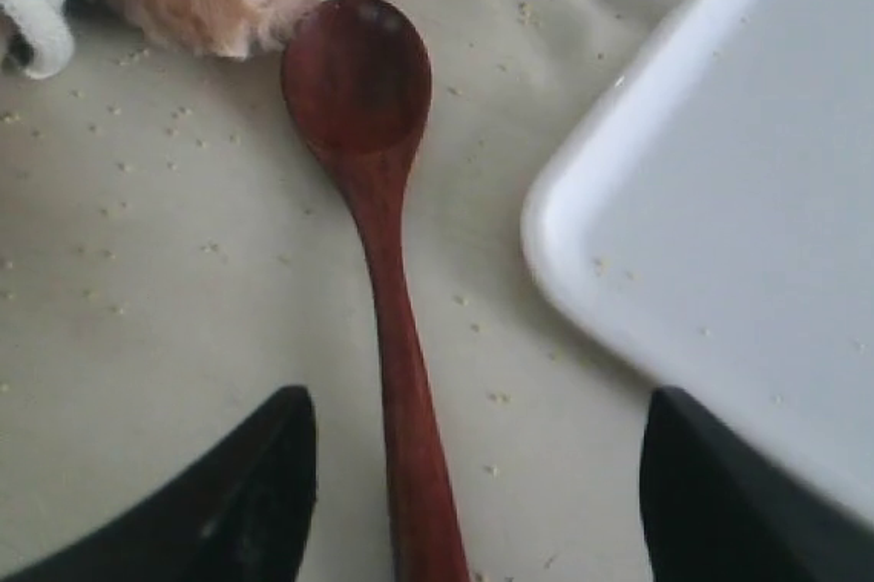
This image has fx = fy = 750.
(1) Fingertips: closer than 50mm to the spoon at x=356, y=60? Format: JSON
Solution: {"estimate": false}
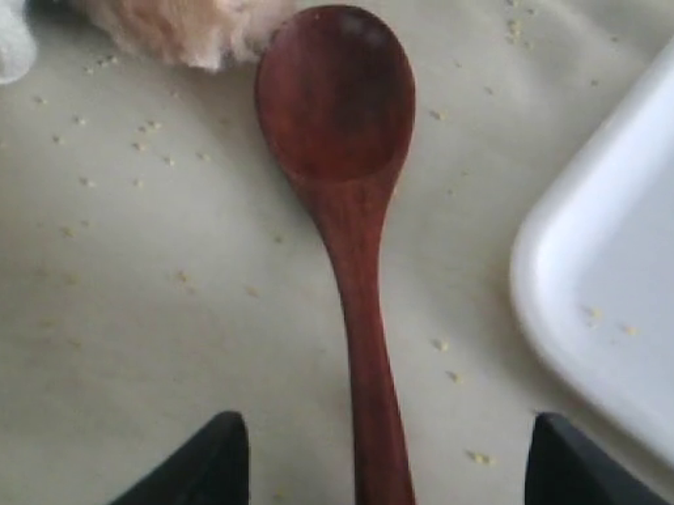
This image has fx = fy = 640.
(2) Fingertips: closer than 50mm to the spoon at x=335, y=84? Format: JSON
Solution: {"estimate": false}
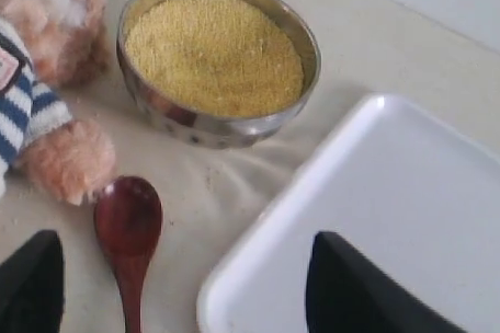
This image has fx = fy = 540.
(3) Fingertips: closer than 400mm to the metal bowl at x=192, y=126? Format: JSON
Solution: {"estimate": true}
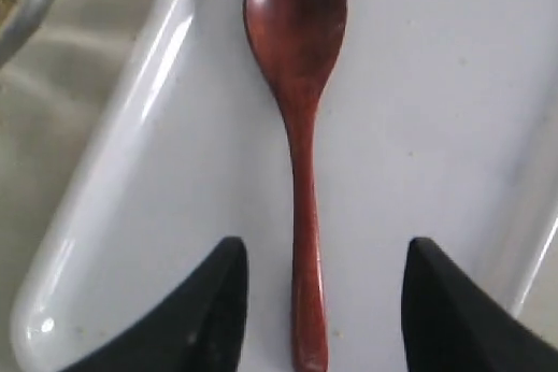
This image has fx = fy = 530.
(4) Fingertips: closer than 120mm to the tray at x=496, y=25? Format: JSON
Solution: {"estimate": false}
